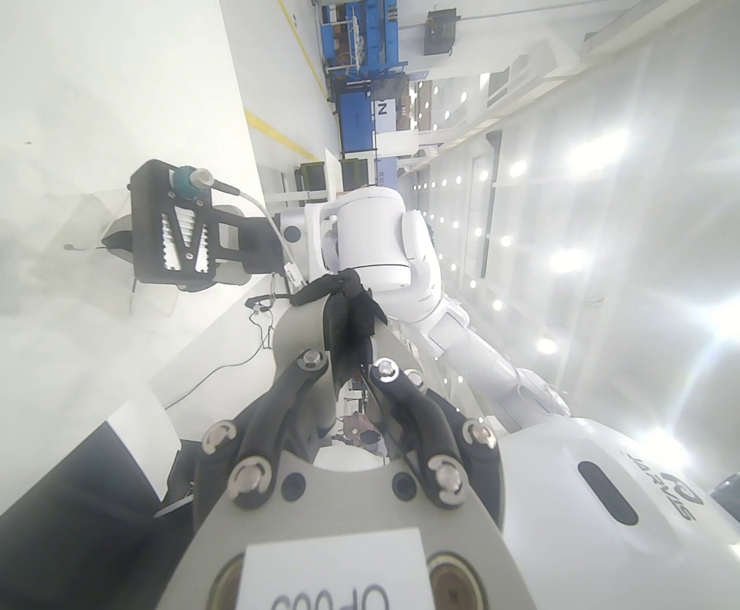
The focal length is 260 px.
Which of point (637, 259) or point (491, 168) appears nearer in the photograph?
point (637, 259)

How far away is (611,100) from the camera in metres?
3.575

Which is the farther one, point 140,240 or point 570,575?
point 570,575

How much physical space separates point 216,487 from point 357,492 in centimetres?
3.5

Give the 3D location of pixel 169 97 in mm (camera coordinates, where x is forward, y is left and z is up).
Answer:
(341, 246, 272)

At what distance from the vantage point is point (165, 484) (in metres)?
0.657

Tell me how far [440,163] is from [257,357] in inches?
243.28

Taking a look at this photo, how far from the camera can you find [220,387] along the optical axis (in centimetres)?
146.4

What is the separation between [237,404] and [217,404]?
0.197 metres

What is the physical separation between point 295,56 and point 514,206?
14.274 feet

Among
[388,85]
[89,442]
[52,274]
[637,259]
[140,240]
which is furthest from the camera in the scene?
[388,85]

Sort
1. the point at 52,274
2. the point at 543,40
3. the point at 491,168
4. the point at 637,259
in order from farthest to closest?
1. the point at 491,168
2. the point at 543,40
3. the point at 637,259
4. the point at 52,274

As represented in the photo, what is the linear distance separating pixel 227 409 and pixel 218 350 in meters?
0.354

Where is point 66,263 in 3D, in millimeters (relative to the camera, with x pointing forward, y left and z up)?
(218, 245, 34)

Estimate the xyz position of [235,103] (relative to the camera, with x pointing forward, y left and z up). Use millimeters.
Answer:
(504, 235, 389)

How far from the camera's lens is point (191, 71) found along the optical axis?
1.267ft

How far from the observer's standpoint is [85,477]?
19.11 inches

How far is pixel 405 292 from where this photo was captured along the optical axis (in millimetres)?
296

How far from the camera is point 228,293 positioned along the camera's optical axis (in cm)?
45.2

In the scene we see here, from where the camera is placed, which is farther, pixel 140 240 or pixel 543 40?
pixel 543 40

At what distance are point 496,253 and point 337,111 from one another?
4292mm

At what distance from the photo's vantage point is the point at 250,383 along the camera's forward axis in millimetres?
1775

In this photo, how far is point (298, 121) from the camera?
9.911ft
